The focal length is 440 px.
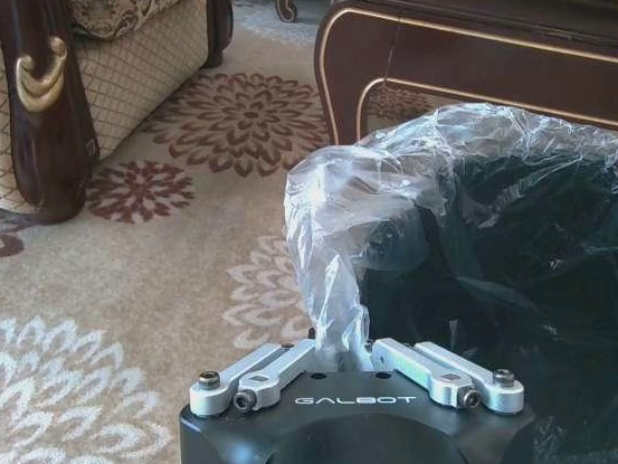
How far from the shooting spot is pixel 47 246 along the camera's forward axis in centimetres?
78.2

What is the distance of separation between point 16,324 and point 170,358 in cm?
23.7

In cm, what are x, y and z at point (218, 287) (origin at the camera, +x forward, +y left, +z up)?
(75.4, 15.3, -9.5)

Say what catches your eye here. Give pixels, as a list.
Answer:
- black trash bin (517, 283)

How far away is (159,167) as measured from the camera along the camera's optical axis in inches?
39.24

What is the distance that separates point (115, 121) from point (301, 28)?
3.944 feet

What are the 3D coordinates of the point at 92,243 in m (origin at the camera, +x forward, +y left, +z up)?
(0.801, 0.391, -0.020)

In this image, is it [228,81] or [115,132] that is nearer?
[115,132]

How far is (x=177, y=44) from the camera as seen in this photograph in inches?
44.27

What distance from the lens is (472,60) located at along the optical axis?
667mm

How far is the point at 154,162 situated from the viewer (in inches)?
39.76

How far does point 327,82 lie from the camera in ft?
2.426

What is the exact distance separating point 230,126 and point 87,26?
0.452 metres

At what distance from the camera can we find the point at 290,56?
160.6 cm

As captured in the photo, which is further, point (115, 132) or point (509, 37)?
point (115, 132)

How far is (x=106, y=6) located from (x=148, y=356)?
585 millimetres

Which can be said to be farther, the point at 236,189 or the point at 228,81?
the point at 228,81

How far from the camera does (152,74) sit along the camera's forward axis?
1.036m
